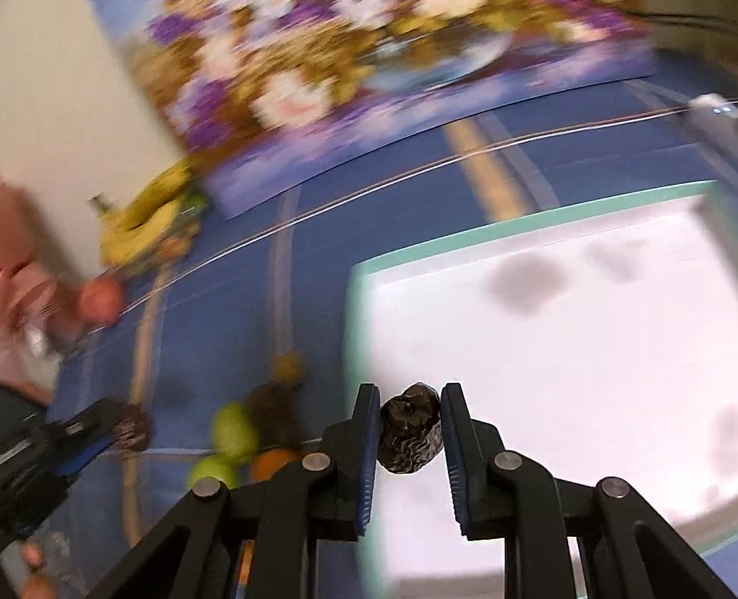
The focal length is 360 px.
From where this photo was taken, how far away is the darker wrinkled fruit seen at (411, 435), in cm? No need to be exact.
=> 12 cm.
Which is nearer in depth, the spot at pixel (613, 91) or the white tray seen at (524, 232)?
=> The white tray seen at (524, 232).
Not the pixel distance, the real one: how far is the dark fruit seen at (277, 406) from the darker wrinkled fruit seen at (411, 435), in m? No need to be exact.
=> 0.15 m.
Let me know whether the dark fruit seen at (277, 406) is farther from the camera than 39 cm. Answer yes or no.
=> No.
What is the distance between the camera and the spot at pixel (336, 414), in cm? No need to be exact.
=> 24 cm.
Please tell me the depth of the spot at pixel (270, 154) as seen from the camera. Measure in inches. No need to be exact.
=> 15 in.
